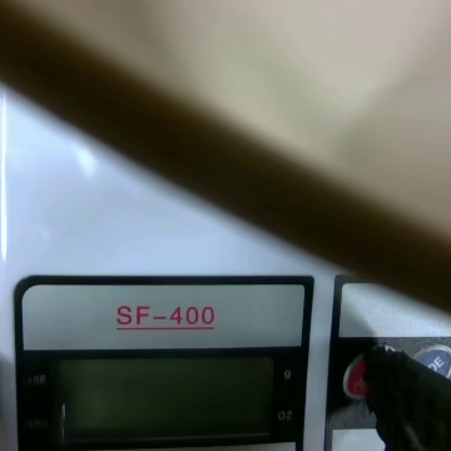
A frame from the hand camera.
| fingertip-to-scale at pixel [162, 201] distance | 4.0 cm |
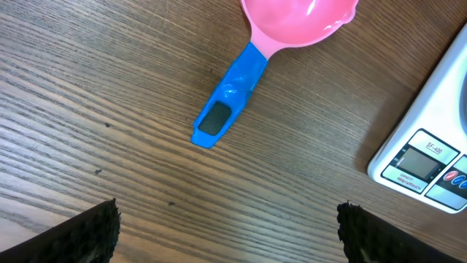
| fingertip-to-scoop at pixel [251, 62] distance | 9.5 cm |
